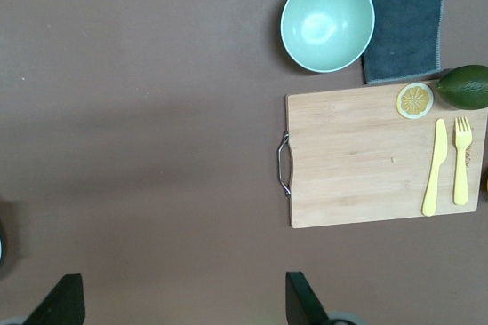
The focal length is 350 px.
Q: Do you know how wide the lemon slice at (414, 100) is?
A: 0.059 m
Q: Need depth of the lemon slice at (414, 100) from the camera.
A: 0.549 m
